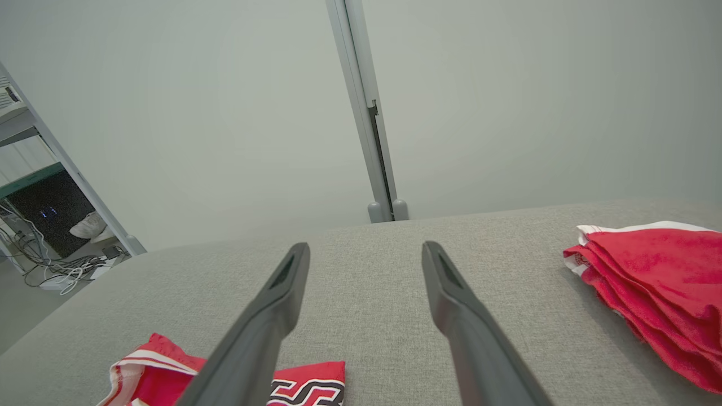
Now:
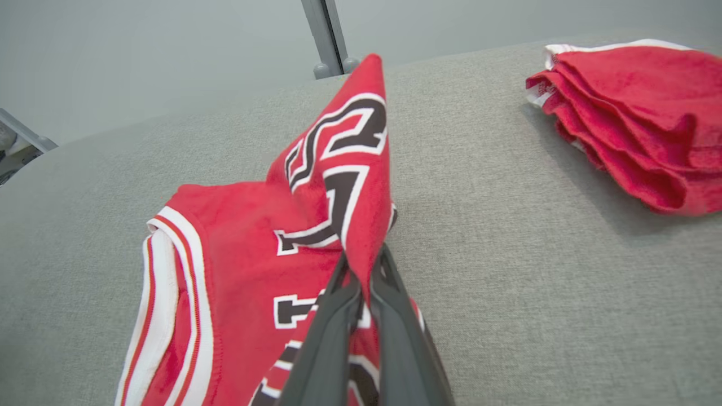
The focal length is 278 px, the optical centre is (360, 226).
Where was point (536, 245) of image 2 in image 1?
out of view
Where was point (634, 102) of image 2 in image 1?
[663, 282]
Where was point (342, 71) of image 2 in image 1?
[391, 209]
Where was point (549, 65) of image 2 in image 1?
[582, 241]
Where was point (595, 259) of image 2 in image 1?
out of view
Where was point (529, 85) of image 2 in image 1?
[566, 255]
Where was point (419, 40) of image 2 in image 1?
[458, 188]
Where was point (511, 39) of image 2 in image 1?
[540, 190]
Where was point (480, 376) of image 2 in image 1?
out of view
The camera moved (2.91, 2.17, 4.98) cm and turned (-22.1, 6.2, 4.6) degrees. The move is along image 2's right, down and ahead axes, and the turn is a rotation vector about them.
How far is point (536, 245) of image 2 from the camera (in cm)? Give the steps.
Match in image 1: out of view, so can't triangulate
Estimated depth ≈ 16.3 cm
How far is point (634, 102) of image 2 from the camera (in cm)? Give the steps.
Match in image 1: (663, 282)
Lens distortion: too large to triangulate
Estimated depth ≈ 16.8 cm
